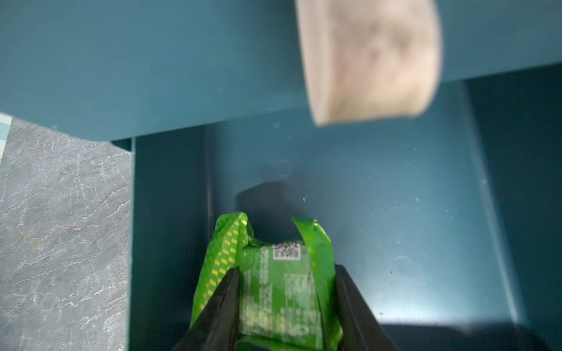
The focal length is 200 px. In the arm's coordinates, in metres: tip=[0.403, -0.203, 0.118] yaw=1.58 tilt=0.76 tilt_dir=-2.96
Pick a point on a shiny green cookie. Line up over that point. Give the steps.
Shiny green cookie: pixel (282, 291)
Spot straight below the gripper: (283, 281)
Offset right in the picture ≈ 0.003 m
Offset up in the picture ≈ 0.000 m
Picture right, in the arm's axes = (cos(yaw), sin(yaw)) = (cos(1.58), sin(1.58)) = (-0.009, 1.000)
Picture up, in the arm's axes = (-sin(yaw), cos(yaw)) = (-1.000, -0.009)
Move = offset right · picture right + offset up · picture up = 0.003 · (-0.009, 1.000) + 0.000 · (-1.000, -0.009) = (0.000, 0.003) m
New position = tip + move = (0.403, -0.203) + (0.000, 0.003) = (0.403, -0.200) m
Distance to move = √(0.000² + 0.003²) = 0.003 m
Lined up to begin with (within 0.02 m)? 0.003 < 0.02, so yes
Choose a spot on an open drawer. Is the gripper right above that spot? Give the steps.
Open drawer: pixel (380, 213)
Spot straight below the gripper: (283, 281)
Offset right in the picture ≈ 0.057 m
Offset up in the picture ≈ 0.031 m
Picture right, in the arm's axes = (cos(yaw), sin(yaw)) = (cos(1.58), sin(1.58)) = (-0.009, 1.000)
Picture up, in the arm's axes = (-sin(yaw), cos(yaw)) = (-1.000, -0.009)
Move = offset right · picture right + offset up · picture up = 0.057 · (-0.009, 1.000) + 0.031 · (-1.000, -0.009) = (-0.032, 0.057) m
New position = tip + move = (0.403, -0.203) + (-0.032, 0.057) = (0.371, -0.146) m
Distance to move = √((-0.032)² + 0.057²) = 0.065 m
Lined up (within 0.02 m)? 0.065 ≥ 0.02, so no
